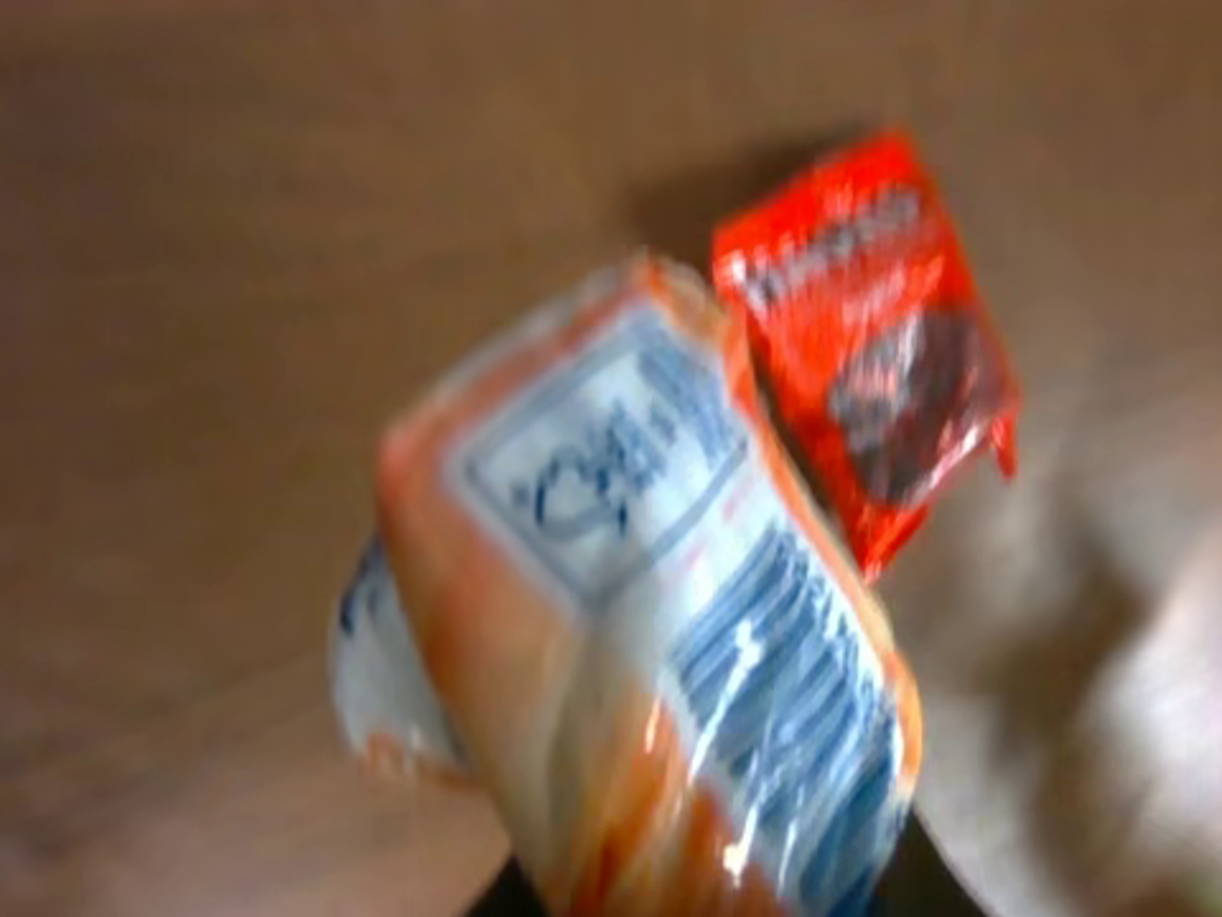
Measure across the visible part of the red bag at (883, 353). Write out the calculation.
True size: about 13.4 cm
Endpoints: (797, 181), (945, 478)
Size in the image = sqrt((945 - 797)^2 + (478 - 181)^2) = 332 px
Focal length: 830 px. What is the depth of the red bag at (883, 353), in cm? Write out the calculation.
Distance from the camera = focal length * true size / size in the image = 830 * 13.4 / 332 = 33.5 cm
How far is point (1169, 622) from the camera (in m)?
0.426
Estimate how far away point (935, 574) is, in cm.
38.6
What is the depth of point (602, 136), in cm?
32.6
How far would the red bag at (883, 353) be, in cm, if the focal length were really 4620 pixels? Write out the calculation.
Distance from the camera = focal length * true size / size in the image = 4620 * 13.4 / 332 = 186.5 cm
